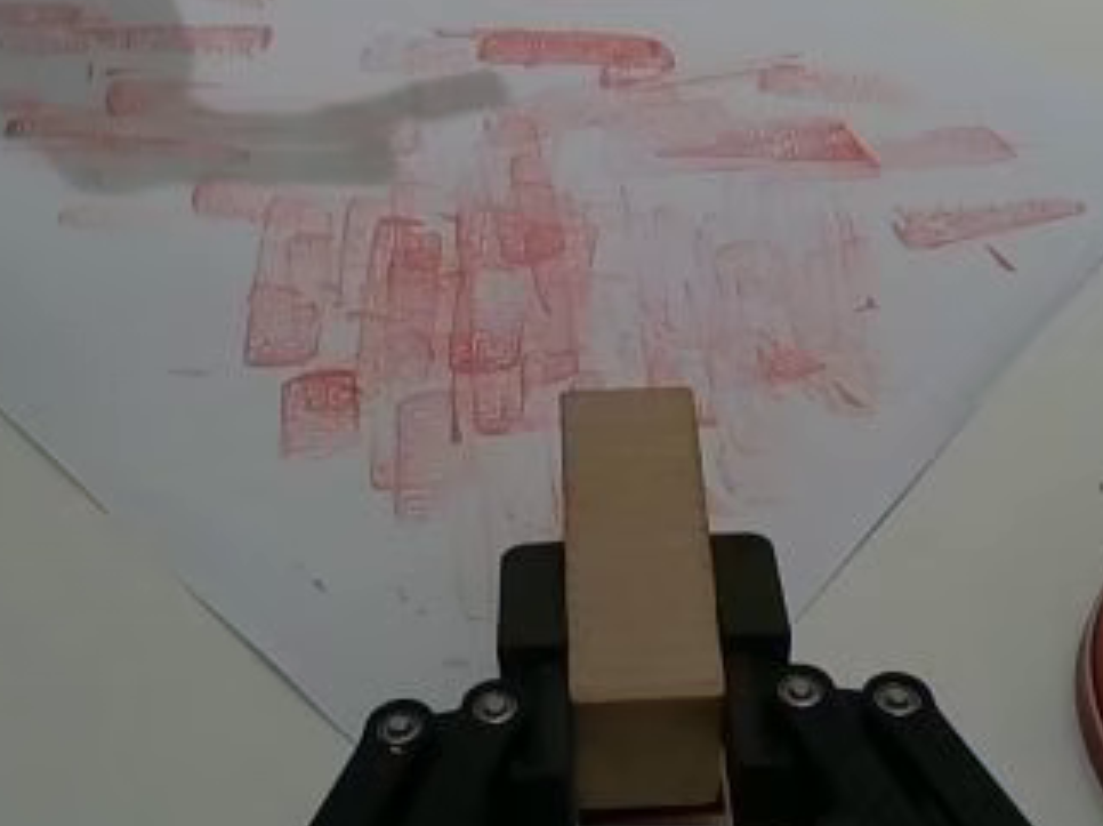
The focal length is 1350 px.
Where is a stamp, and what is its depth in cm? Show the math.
Pixel: (638, 519)
Edges: (634, 388), (650, 819)
Apparent size = √((650 - 634)² + (819 - 388)²) = 431 px
Actual size ≈ 5.1 cm
Distance = focal length × actual size / apparent size = 1350 × 5.1 / 431 = 16.0 cm
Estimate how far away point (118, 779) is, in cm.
16.9
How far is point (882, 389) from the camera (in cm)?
23.0
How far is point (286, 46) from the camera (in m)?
0.284
